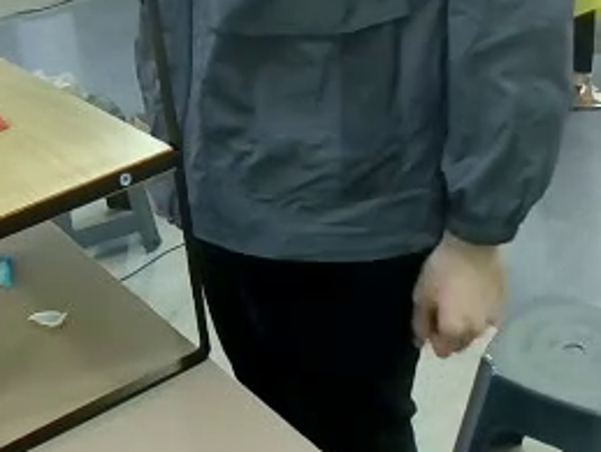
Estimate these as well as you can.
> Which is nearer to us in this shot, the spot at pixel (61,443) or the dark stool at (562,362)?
the spot at pixel (61,443)
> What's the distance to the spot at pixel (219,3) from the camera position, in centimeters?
62.8 centimeters
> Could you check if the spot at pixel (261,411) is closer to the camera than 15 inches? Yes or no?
no
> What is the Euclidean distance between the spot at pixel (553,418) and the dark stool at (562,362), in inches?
3.4 inches
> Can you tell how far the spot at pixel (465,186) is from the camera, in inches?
23.8 inches
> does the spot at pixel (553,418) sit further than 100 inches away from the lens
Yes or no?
no
